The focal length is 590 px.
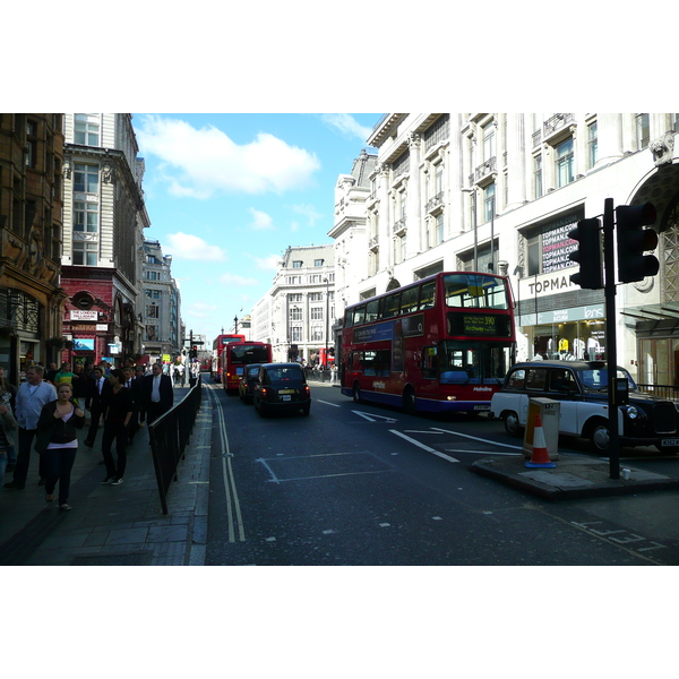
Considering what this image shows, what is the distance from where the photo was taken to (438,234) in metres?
40.9

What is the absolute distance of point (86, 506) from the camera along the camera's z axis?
7188mm

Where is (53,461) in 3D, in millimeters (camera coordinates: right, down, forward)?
(-3485, 1484, 7137)

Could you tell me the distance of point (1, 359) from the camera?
19.7 meters

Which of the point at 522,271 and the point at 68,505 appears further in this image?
the point at 522,271

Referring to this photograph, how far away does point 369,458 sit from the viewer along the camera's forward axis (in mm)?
10195

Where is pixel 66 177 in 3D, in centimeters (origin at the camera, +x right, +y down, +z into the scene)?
(-1963, -1167, 4203)

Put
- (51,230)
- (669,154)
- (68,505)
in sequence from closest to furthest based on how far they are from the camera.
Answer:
(68,505), (669,154), (51,230)

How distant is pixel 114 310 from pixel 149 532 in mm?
39682

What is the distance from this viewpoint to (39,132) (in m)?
23.2

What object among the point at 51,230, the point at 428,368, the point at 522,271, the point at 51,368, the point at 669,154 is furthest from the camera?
the point at 522,271

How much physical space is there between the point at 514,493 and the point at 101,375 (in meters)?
11.0

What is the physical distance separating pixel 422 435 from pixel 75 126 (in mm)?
40903

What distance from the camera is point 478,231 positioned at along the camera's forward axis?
1342 inches

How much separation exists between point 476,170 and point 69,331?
29.0m

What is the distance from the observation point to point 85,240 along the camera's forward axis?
42.5 meters

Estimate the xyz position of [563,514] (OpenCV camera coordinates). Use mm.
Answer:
(2425, 1897, 6348)

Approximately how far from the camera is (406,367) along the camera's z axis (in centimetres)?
1858

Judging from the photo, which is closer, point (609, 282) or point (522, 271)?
point (609, 282)

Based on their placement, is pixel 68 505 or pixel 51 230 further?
pixel 51 230

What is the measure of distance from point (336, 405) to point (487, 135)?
2045 cm

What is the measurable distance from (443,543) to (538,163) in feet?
90.2

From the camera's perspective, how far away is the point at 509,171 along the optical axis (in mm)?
30312
